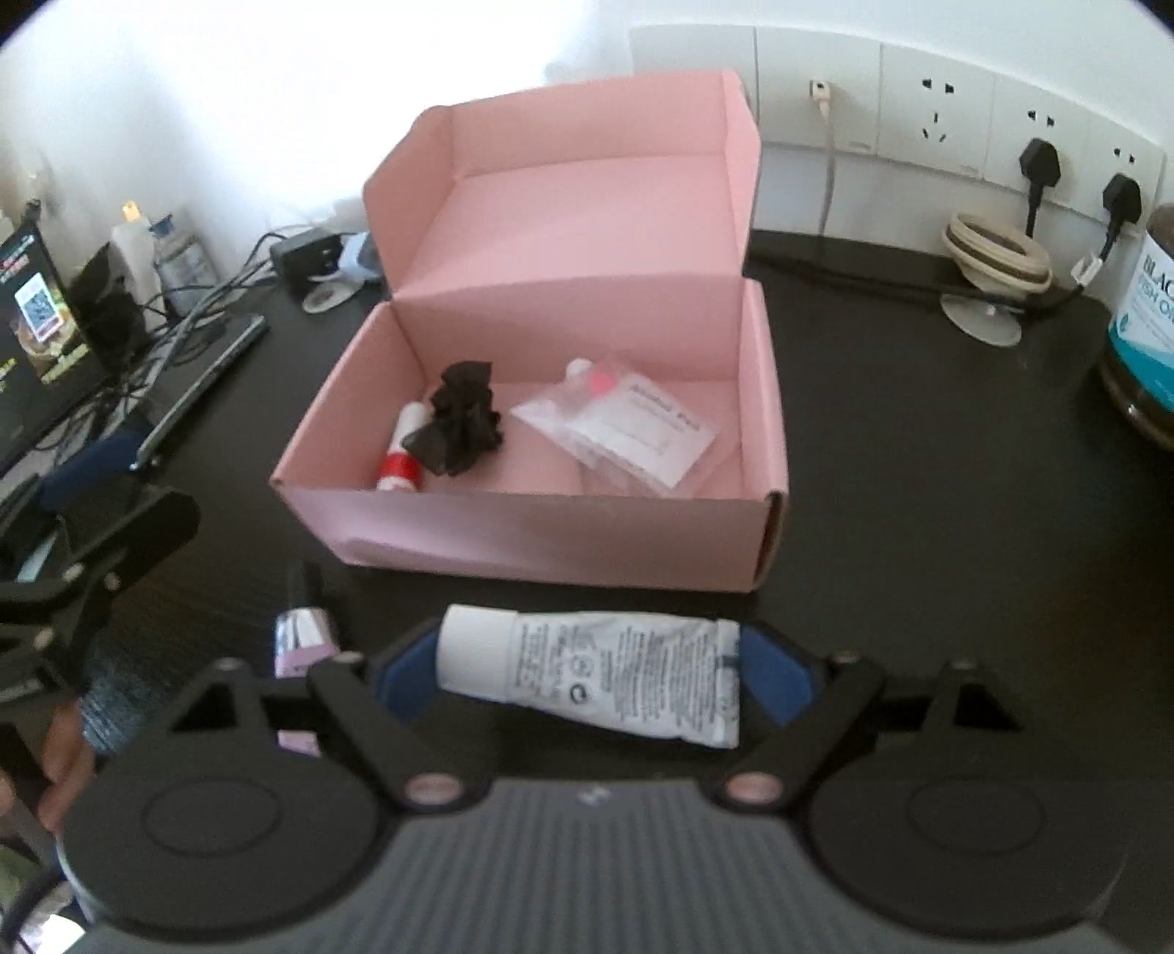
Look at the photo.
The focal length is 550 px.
Q: If you numbered the small pale purple bottle at pixel (305, 643) and the white tube from right to left, which would get number 1: the small pale purple bottle at pixel (305, 643) or the white tube?
Options: the small pale purple bottle | the white tube
A: the white tube
Q: Would pushing the small pale purple bottle at pixel (305, 643) toward the white tube send it rightward in this image?
Options: yes | no
A: yes
Q: Cutting a taut straight cable from the camera to each object, which object, the small pale purple bottle at pixel (305, 643) or the white tube, gets the shorter cable?
Options: the white tube | the small pale purple bottle
A: the white tube
